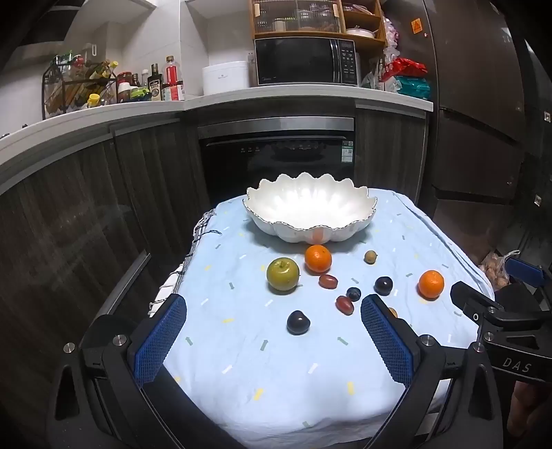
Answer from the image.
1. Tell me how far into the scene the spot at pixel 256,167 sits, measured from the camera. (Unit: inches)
The depth is 30.0 inches.
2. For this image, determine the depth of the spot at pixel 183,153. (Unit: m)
Close to 0.691 meters.
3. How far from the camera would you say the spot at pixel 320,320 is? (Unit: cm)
About 25.3 centimeters from the camera.
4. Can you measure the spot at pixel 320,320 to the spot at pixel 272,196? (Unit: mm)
I'd say 341 millimeters.
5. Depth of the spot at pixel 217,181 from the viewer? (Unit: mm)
I'd estimate 799 millimeters.
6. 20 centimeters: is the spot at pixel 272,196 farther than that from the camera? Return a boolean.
true
